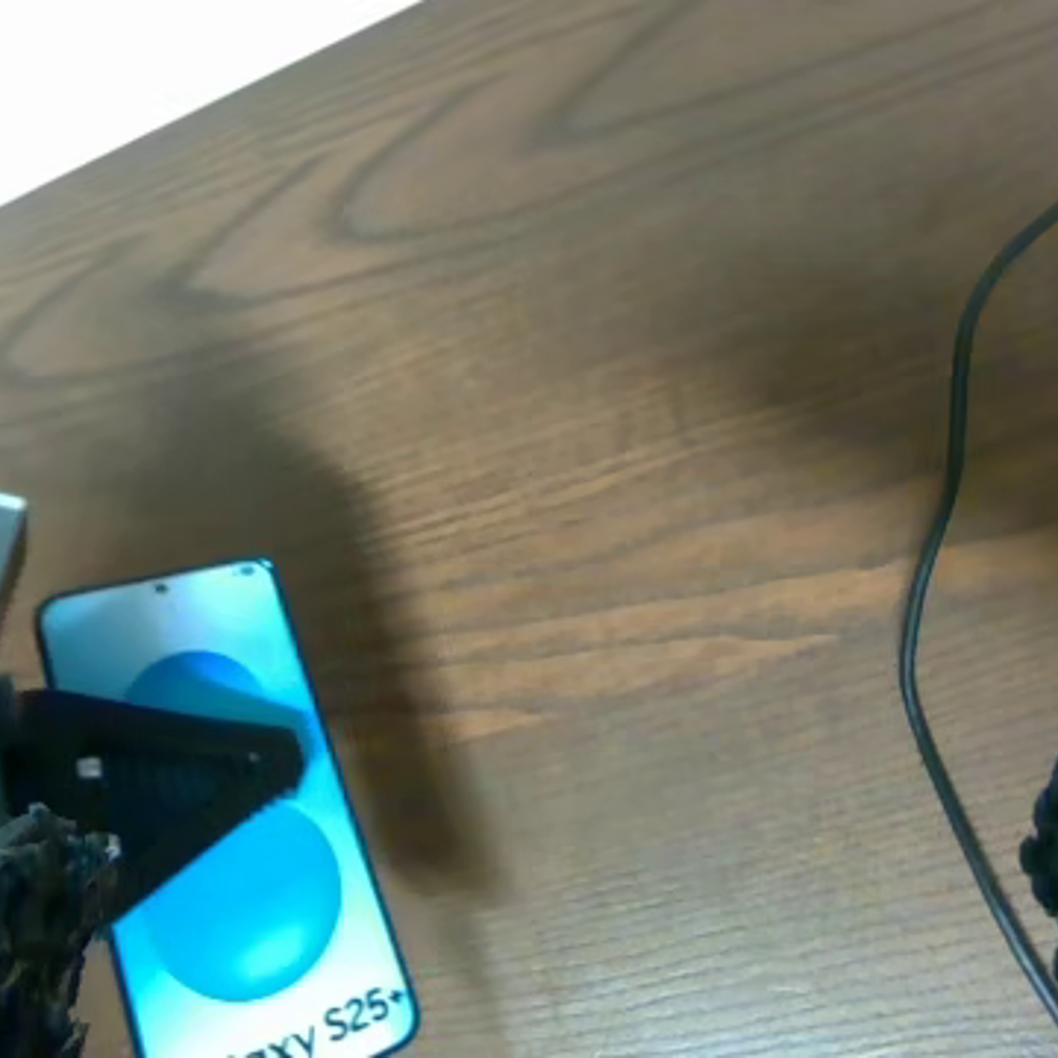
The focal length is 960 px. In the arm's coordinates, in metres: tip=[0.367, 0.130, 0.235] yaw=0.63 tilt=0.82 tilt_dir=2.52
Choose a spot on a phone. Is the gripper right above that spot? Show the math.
Phone: pixel (260, 968)
Spot straight below the gripper: (762, 867)
Offset right in the picture: about -0.133 m
Offset up in the picture: about -0.028 m
Picture right, in the arm's axes = (cos(yaw), sin(yaw)) = (cos(0.63), sin(0.63)) = (0.808, 0.589)
Picture up, in the arm's axes = (-sin(yaw), cos(yaw)) = (-0.589, 0.808)
Move = offset right * picture right + offset up * picture up = -0.133 * (0.808, 0.589) + (-0.028) * (-0.589, 0.808) = (-0.091, -0.101) m
Target = tip + move = (0.367, 0.130) + (-0.091, -0.101) = (0.276, 0.029) m
Distance to move = sqrt((-0.091)^2 + (-0.101)^2) = 0.136 m
Lined up (within 0.02 m)? 0.136 >= 0.02, so no
